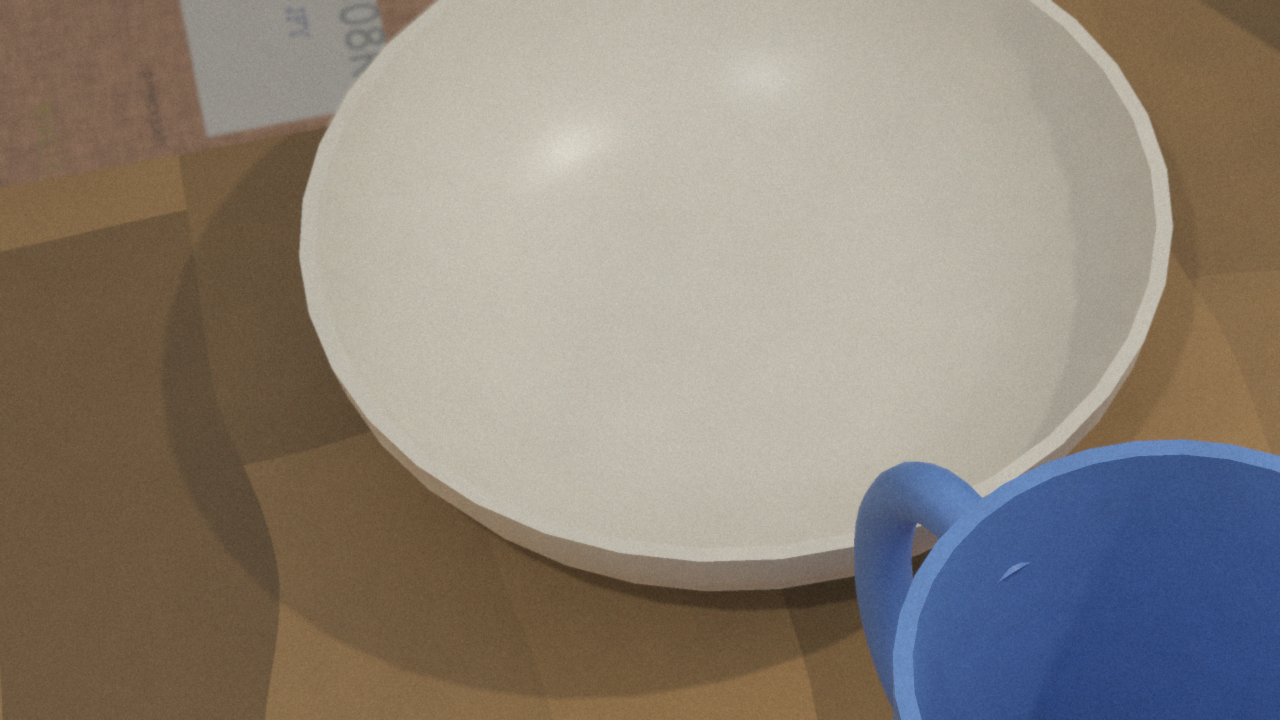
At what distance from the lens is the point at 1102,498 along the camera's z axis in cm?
68.9

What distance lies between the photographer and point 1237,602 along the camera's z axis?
708 mm

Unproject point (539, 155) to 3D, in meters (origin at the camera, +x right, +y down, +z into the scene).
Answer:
(-0.020, -0.041, 0.867)

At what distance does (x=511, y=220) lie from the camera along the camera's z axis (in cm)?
86.1

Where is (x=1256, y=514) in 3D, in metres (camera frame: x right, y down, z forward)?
(0.097, 0.024, 0.689)

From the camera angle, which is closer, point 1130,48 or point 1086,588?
point 1086,588

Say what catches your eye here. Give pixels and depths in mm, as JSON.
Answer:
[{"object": "bowl", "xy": [730, 265], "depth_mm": 857}]

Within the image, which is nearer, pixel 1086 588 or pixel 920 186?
pixel 1086 588

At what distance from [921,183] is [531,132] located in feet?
0.256

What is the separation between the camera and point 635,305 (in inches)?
33.54

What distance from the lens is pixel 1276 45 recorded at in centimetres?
89.3

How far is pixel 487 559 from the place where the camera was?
32.25 inches

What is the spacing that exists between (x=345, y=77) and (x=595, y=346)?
3.268ft

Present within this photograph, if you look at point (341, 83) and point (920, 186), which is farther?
point (341, 83)

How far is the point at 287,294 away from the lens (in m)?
0.864

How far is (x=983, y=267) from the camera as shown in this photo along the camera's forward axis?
84.9 centimetres

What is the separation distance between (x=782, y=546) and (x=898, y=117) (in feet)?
0.439

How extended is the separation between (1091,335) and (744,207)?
83 mm
